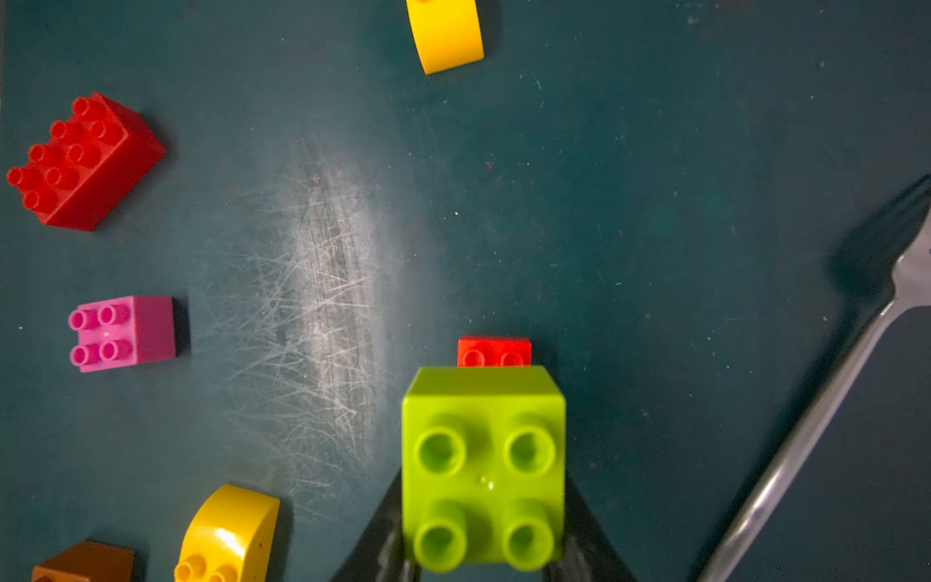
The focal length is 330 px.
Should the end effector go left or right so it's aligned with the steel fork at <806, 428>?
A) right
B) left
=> A) right
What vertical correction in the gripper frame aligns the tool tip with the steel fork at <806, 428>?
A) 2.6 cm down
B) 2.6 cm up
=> A) 2.6 cm down
